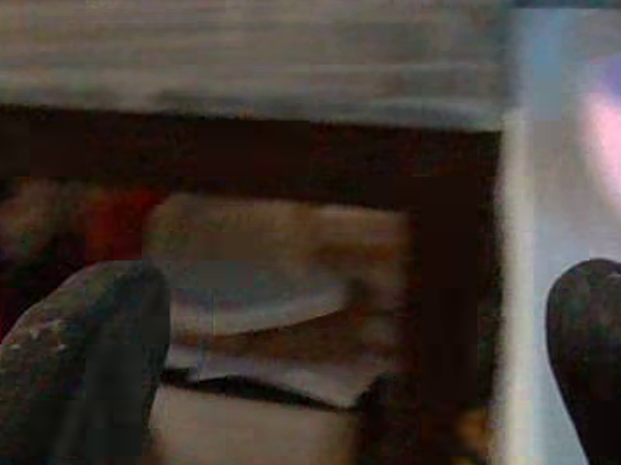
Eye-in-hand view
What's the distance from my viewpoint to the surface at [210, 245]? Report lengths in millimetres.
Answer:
1035 millimetres from the camera.
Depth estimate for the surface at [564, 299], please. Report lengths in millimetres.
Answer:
Approximately 98 millimetres.
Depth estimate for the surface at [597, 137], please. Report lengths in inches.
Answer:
10.2 inches, roughly.
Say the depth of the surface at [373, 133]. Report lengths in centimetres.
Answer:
That's 47.0 centimetres.
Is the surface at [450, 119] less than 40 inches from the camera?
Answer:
yes
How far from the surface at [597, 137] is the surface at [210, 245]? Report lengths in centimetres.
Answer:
roughly 81.7 centimetres
